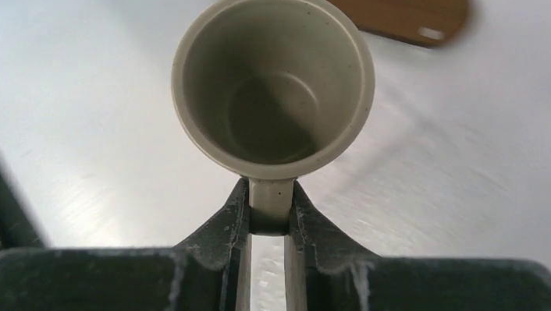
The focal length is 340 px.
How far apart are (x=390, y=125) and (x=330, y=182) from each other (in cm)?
9.2

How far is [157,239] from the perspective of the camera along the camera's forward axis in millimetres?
340

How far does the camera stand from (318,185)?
1.141 ft

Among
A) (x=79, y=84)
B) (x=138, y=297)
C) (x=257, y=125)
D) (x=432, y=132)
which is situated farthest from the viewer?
(x=79, y=84)

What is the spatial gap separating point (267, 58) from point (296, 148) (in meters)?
0.040

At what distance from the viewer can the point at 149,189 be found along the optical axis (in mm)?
353

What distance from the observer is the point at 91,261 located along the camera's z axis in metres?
0.034

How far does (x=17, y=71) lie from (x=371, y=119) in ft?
1.366

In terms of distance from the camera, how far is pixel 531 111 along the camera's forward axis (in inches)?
14.25

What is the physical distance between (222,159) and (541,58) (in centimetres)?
43.5

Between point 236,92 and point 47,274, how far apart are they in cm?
11.7

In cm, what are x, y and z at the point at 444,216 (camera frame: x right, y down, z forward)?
(16.9, 6.1, 33.7)

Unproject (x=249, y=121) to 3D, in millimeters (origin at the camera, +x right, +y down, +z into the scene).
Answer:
(-11, -15, 145)

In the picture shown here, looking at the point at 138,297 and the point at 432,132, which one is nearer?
the point at 138,297

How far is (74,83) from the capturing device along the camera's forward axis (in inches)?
15.21

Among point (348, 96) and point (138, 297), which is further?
point (348, 96)

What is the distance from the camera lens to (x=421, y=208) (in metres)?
0.339

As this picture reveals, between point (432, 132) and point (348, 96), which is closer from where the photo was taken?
point (348, 96)

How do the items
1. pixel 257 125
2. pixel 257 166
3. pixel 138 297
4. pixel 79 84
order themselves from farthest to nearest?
pixel 79 84
pixel 257 125
pixel 257 166
pixel 138 297

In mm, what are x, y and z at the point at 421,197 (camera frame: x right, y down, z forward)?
(149, 43, 342)

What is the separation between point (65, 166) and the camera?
36.2 cm

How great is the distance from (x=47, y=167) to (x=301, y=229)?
37.3cm

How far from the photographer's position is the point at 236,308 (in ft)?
0.194
